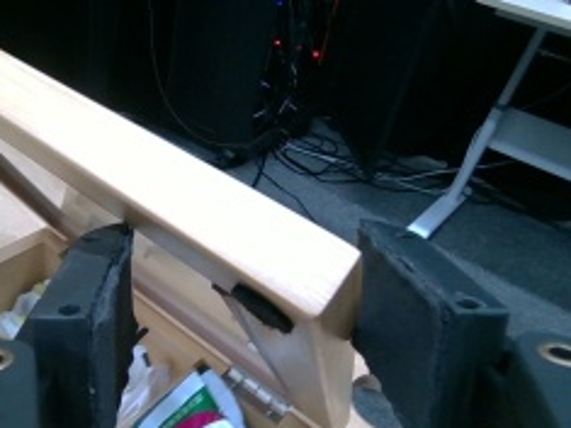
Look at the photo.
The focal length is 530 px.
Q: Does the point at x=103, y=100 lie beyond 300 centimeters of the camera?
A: No
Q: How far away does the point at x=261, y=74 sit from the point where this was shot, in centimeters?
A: ~167 centimeters
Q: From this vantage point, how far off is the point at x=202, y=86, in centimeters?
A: ~159 centimeters
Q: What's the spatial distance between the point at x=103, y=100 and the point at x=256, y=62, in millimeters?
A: ~497 millimeters
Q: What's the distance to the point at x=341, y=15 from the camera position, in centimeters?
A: ~202 centimeters
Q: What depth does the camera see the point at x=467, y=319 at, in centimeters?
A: ~7 centimeters
